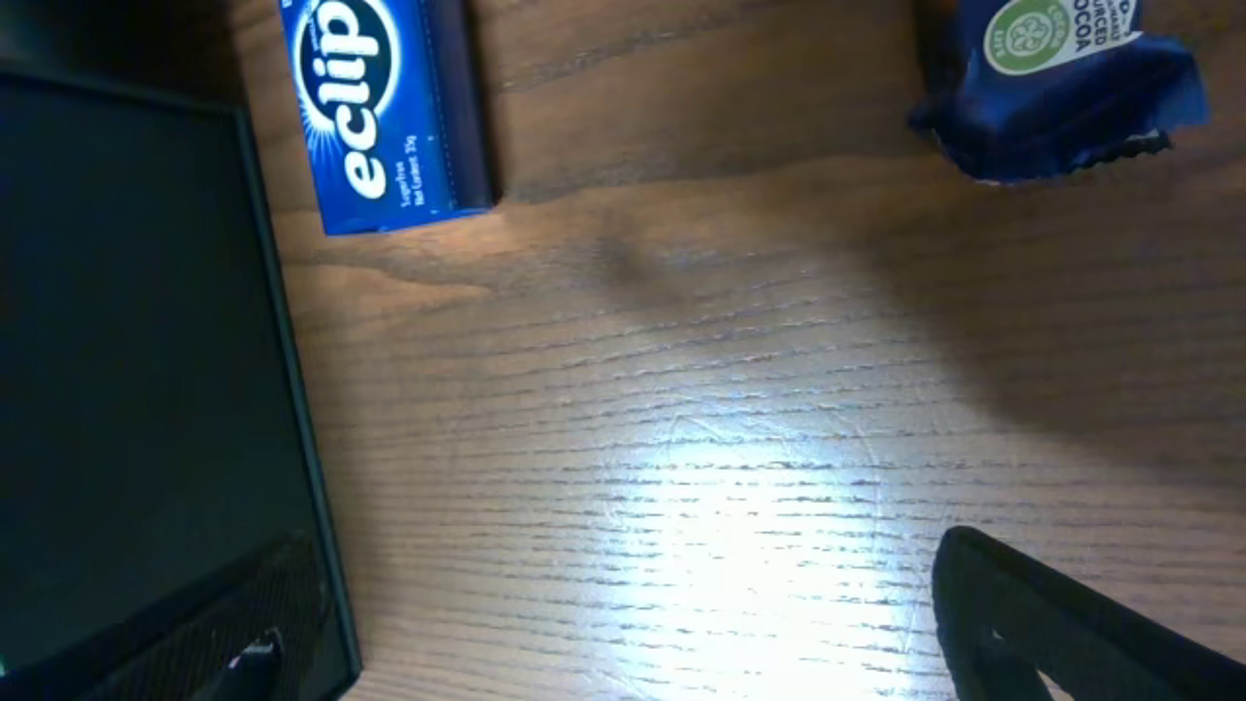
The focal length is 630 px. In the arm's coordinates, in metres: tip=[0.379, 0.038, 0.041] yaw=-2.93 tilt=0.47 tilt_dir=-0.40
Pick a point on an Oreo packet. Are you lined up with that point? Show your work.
Oreo packet: pixel (1062, 90)
Spot straight below the gripper: (708, 465)
Gap right in the picture ≈ 0.057 m
Gap up in the picture ≈ 0.073 m
Picture right, in the arm's axes = (cos(yaw), sin(yaw)) = (cos(-2.93), sin(-2.93)) = (-0.978, -0.210)
Picture up, in the arm's axes = (-sin(yaw), cos(yaw)) = (0.210, -0.978)
Move = gap right × picture right + gap up × picture up = 0.057 × (-0.978, -0.210) + 0.073 × (0.210, -0.978) = (-0.040, -0.083) m
New position = tip + move = (0.379, 0.038) + (-0.040, -0.083) = (0.339, -0.045) m
Distance to move = √((-0.040)² + (-0.083)²) = 0.092 m
Lined up (within 0.02 m)? 0.092 ≥ 0.02, so no
